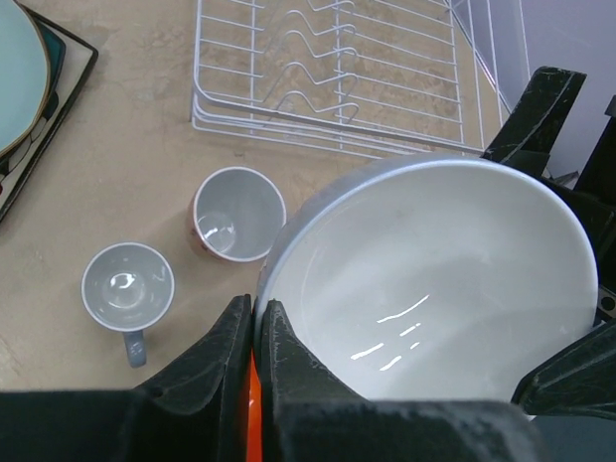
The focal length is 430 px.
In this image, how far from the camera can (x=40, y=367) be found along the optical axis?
1.170ft

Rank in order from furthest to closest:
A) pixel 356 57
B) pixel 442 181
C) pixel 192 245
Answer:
1. pixel 356 57
2. pixel 192 245
3. pixel 442 181

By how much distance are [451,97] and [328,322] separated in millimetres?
558

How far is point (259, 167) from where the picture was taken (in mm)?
485

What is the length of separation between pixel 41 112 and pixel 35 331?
191 millimetres

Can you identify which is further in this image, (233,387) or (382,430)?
(233,387)

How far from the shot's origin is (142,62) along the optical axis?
446 mm

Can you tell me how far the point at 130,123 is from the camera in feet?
1.410

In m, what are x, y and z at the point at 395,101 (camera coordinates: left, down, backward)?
(-0.118, -0.175, -0.589)

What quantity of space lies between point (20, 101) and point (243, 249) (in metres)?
0.232

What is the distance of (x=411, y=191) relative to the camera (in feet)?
0.481

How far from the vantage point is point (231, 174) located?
1.205 feet

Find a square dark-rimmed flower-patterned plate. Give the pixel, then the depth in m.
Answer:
(23, 173), 0.363 m

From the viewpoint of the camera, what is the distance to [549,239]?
0.493ft

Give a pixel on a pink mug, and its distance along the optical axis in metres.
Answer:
(236, 213), 0.432 metres

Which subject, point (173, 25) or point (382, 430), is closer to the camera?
point (382, 430)

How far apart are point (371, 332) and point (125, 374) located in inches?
11.74

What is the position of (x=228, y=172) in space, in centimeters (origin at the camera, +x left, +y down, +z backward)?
(6.8, -4.9, -35.9)

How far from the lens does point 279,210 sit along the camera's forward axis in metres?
0.375
